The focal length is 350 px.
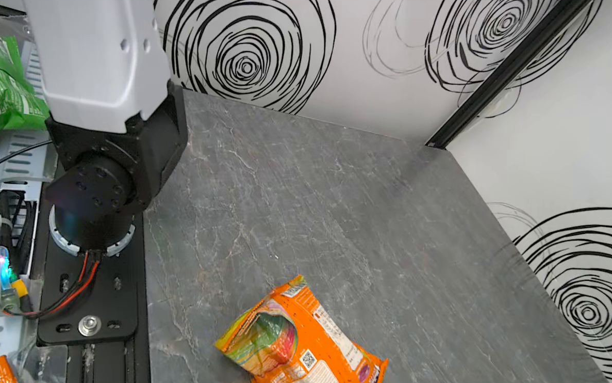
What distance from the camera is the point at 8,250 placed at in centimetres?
25.2

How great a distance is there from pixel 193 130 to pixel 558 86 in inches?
28.64

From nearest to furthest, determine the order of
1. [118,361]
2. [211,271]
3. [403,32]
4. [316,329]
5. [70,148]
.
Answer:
[70,148]
[118,361]
[316,329]
[211,271]
[403,32]

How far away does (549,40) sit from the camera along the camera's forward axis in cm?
77.0

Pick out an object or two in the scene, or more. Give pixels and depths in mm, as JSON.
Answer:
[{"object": "orange snack bag", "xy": [306, 368], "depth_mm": 281}]

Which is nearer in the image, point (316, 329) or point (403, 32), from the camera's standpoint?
point (316, 329)

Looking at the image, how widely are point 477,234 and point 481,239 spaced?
11 millimetres

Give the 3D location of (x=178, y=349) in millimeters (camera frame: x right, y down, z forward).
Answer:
(-111, 128, 281)

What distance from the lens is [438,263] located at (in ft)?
1.84

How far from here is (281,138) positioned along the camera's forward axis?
1.817 feet

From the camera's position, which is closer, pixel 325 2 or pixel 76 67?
pixel 76 67

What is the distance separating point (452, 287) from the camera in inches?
21.40

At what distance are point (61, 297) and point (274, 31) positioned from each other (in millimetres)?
479

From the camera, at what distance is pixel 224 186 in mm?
425

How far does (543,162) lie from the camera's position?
767mm

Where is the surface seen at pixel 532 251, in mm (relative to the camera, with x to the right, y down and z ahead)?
(450, 117, 756)

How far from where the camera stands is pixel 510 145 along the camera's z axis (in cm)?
81.9

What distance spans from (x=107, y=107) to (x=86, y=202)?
7.3 centimetres
